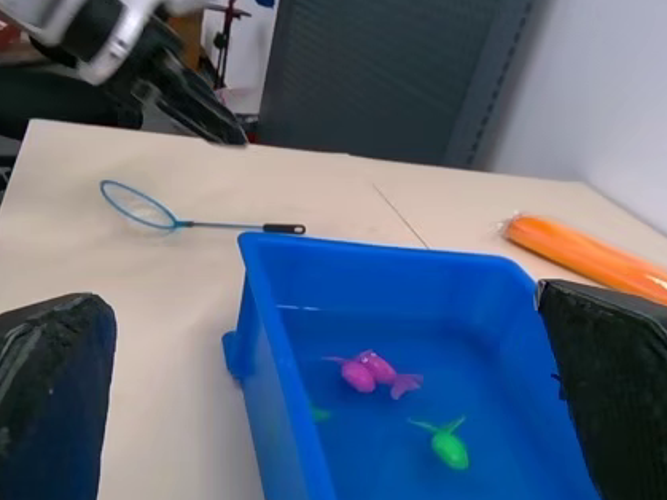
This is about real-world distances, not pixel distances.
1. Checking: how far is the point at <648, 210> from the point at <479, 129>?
roughly 304 mm
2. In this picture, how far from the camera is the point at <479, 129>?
roughly 1054 mm
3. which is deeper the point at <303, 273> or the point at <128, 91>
the point at <128, 91>
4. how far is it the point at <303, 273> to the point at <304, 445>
roughly 153 mm
